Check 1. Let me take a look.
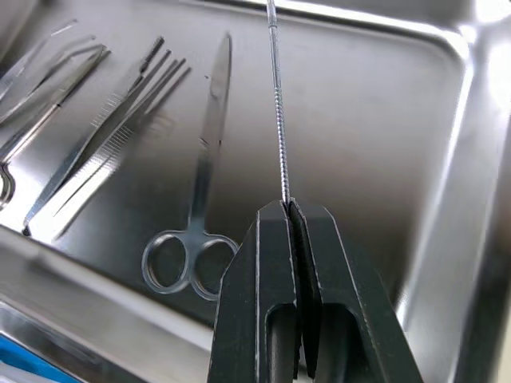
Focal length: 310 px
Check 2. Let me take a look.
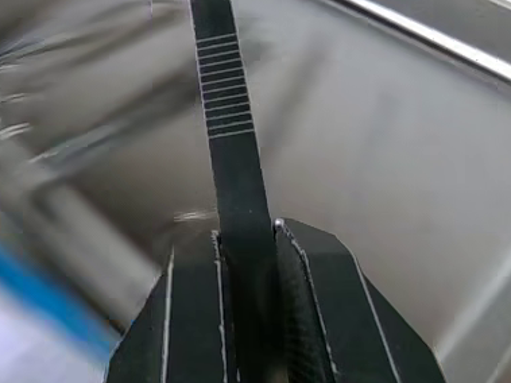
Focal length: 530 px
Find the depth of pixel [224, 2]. 4.3 inches.
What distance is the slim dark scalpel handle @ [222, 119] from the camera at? 4.0 inches.
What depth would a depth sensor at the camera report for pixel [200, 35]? 4.3 inches.
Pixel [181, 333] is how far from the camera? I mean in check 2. 2.5 inches.
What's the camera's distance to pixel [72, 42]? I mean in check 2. 10.0 inches.
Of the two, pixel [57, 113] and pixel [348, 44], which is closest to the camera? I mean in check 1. Pixel [348, 44].
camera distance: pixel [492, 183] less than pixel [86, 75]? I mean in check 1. Yes.
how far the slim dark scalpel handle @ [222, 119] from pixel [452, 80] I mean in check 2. 6.2 inches.
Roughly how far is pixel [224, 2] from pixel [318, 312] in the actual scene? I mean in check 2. 2.8 inches.
